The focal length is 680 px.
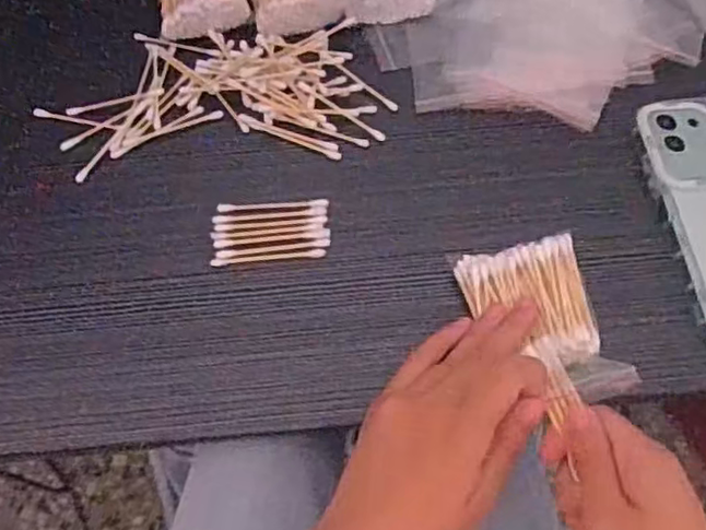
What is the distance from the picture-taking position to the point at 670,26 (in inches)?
18.99

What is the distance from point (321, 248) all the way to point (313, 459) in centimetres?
12.2

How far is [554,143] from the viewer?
1.472 feet

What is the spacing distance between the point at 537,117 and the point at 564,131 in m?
0.020

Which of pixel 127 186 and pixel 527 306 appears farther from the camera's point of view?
pixel 127 186

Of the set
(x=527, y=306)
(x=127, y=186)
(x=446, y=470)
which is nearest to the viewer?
(x=446, y=470)

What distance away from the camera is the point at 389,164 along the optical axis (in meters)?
0.443

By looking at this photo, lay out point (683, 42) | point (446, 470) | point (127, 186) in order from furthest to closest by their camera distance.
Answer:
point (683, 42) → point (127, 186) → point (446, 470)

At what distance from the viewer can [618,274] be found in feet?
1.379

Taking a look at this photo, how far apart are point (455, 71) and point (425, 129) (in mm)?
50

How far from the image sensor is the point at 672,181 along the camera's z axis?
1.404ft

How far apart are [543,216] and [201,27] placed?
0.885ft

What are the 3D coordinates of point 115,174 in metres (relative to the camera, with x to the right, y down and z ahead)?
(-0.157, -0.060, 0.438)

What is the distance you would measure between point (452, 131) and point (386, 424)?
0.208 meters

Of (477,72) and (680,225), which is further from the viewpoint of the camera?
(477,72)

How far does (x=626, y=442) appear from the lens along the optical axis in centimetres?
32.3

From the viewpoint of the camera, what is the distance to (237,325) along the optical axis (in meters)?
0.403

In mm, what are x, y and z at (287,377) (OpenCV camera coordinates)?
(-38, 65, 397)

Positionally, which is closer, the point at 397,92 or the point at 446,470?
the point at 446,470

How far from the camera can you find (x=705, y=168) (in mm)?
431

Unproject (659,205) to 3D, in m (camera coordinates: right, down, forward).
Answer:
(0.188, -0.037, 0.425)

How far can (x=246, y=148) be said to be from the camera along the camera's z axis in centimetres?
44.8

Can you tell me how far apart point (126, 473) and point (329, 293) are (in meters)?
0.555
